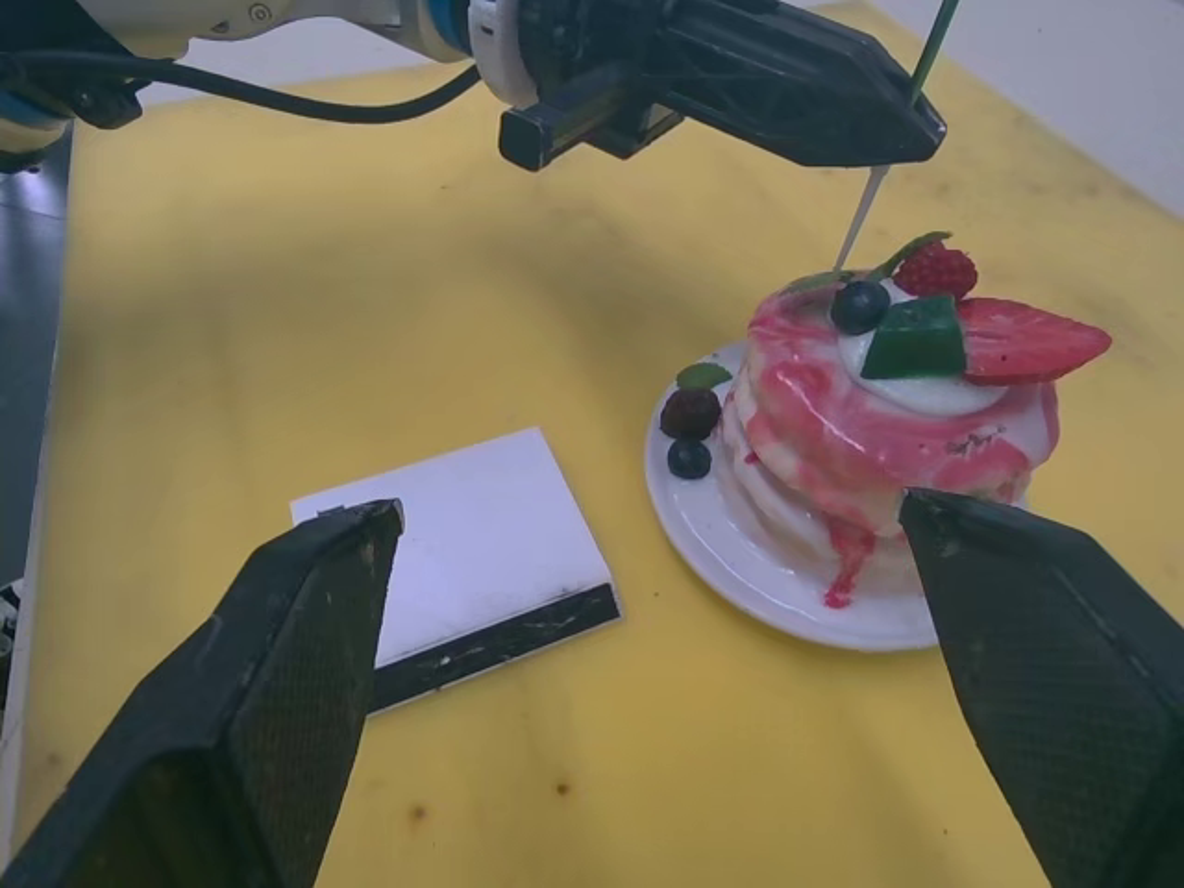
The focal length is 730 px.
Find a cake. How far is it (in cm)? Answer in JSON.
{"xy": [890, 380], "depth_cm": 17.8}
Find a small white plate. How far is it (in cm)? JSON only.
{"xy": [722, 541], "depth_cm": 22.0}
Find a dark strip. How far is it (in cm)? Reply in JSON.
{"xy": [454, 661], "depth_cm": 19.9}
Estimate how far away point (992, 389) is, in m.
0.175
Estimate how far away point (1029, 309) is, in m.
0.181
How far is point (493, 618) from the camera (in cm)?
20.7
